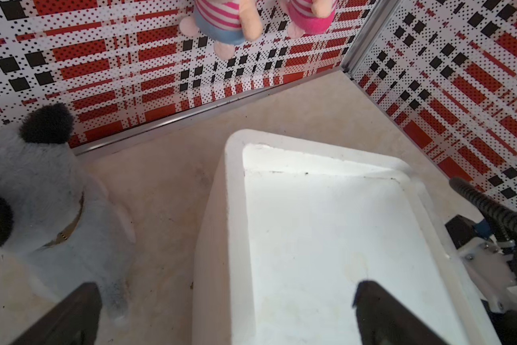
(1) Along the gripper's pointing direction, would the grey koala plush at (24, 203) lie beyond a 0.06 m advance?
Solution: Yes
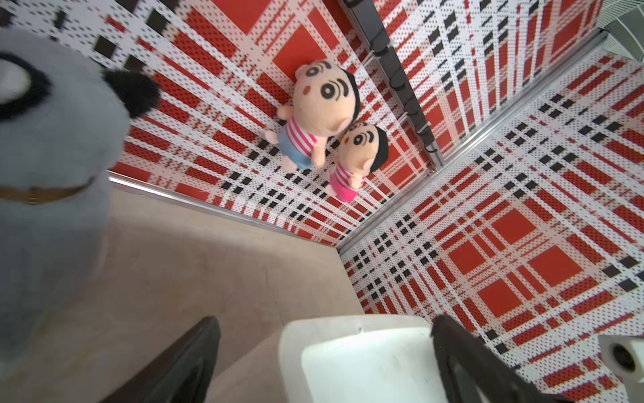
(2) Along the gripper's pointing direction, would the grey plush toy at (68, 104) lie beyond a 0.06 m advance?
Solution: Yes
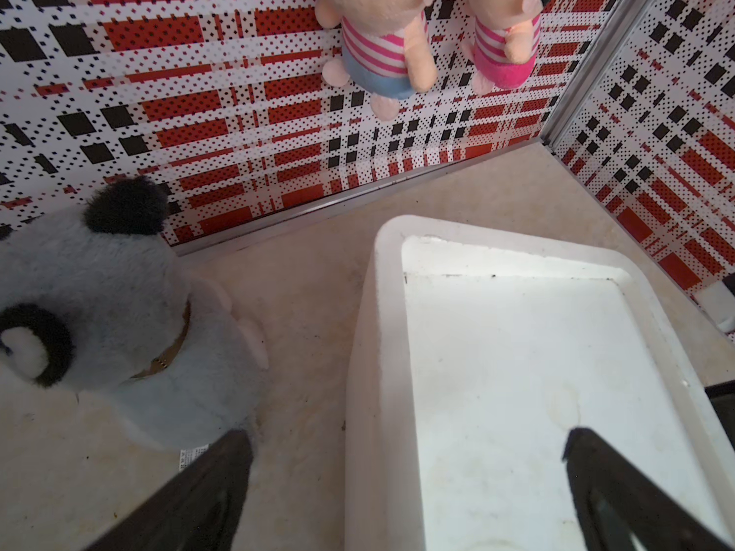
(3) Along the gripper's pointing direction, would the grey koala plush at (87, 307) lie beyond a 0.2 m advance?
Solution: No
